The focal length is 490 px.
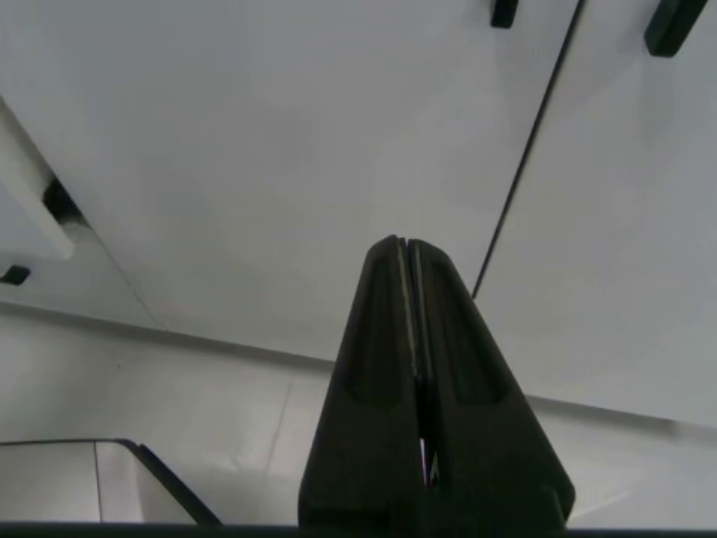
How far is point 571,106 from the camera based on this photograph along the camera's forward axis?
0.867 feet

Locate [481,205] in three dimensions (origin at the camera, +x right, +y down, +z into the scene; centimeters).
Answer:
(8.6, -4.5, 34.1)

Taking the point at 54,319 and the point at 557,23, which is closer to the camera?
the point at 557,23

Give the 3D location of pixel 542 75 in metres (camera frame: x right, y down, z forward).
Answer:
(0.098, -0.103, 0.256)

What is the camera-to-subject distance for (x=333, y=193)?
0.371 m

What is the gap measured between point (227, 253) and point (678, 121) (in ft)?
1.221

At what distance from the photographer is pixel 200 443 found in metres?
0.636

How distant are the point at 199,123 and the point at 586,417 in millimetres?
554

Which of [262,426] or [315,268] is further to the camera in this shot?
[262,426]

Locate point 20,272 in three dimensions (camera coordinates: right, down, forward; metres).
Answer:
(-0.395, 0.004, 0.575)

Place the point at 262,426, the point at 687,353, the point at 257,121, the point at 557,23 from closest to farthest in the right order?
the point at 557,23 < the point at 257,121 < the point at 687,353 < the point at 262,426

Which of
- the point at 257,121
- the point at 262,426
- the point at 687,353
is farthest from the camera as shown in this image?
the point at 262,426

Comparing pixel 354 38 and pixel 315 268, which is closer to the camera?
pixel 354 38

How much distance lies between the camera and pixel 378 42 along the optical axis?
267 millimetres

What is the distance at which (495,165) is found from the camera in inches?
12.23

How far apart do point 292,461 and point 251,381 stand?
120 mm

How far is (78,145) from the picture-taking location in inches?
15.98

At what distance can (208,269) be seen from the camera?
50.3cm

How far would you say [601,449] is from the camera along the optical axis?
23.00 inches

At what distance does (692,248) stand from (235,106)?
1.067 feet

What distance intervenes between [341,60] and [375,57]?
2.1 cm

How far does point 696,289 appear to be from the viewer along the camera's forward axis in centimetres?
35.4

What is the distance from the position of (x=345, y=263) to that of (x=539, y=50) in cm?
24.5
